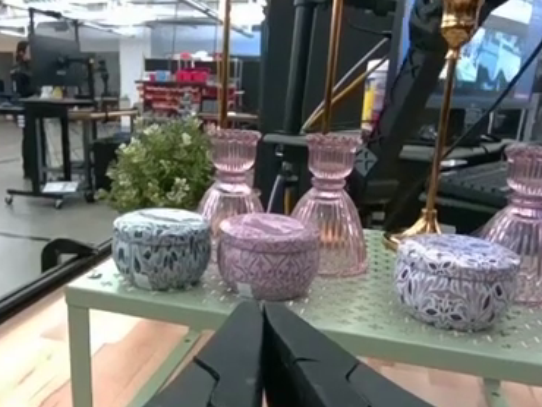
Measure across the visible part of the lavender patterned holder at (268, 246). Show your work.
True span ~ 6.7 cm
Opposite edges: (217, 257), (318, 257)
Span in the image = 318 - 217 = 101 px
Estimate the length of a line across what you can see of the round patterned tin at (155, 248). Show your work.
True span ~ 6.6 cm
Opposite edges: (113, 248), (210, 248)
Span in the image = 210 - 113 = 97 px
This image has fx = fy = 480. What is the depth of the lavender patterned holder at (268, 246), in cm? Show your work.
Distance from the camera = focal length * true span / span in the image = 480 * 6.7 / 101 = 31.8 cm
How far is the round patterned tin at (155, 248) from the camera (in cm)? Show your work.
Distance from the camera = focal length * true span / span in the image = 480 * 6.6 / 97 = 32.7 cm
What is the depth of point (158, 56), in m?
3.877
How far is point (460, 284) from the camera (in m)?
0.271
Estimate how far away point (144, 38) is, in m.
3.849
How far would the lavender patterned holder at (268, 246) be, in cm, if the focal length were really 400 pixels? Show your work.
Distance from the camera = focal length * true span / span in the image = 400 * 6.7 / 101 = 26.5 cm
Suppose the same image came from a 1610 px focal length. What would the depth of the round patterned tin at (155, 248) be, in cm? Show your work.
Distance from the camera = focal length * true span / span in the image = 1610 * 6.6 / 97 = 109.5 cm
